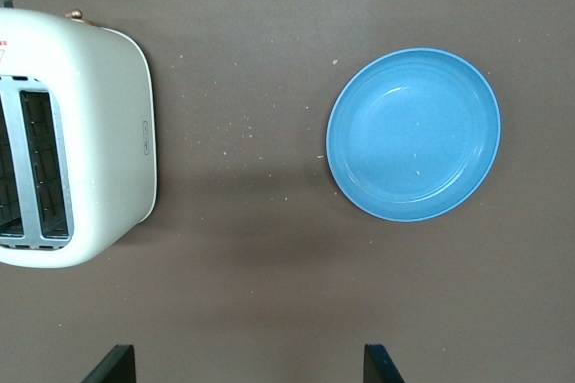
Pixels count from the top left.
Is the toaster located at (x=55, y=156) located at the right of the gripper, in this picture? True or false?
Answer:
false
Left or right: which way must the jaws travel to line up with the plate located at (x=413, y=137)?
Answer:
My answer: right.
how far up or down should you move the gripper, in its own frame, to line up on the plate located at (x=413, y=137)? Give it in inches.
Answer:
Move 4.7 in up.
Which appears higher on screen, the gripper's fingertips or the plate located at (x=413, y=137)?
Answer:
The plate located at (x=413, y=137) is higher in the image.
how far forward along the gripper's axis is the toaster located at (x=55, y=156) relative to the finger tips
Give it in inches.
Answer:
Still 7.8 in.
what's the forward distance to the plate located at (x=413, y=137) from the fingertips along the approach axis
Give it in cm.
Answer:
Looks like 31.1 cm.
